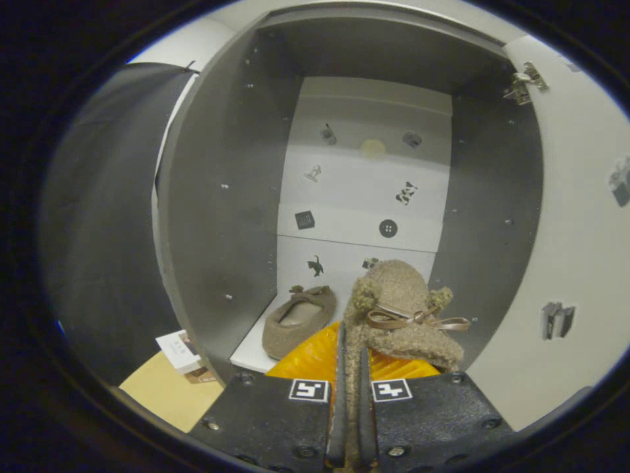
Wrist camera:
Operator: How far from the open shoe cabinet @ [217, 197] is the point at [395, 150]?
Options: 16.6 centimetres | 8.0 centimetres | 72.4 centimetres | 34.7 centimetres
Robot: 34.7 centimetres
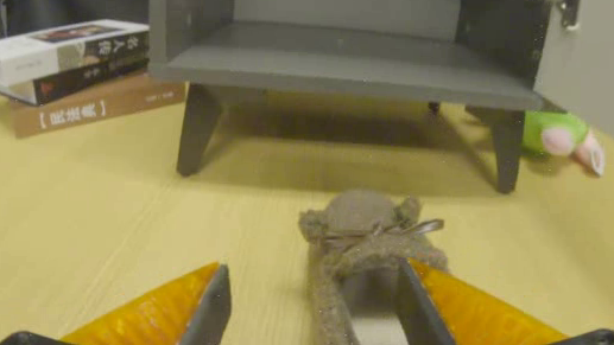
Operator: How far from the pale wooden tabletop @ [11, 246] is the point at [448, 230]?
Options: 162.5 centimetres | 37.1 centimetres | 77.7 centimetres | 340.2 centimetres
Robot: 37.1 centimetres
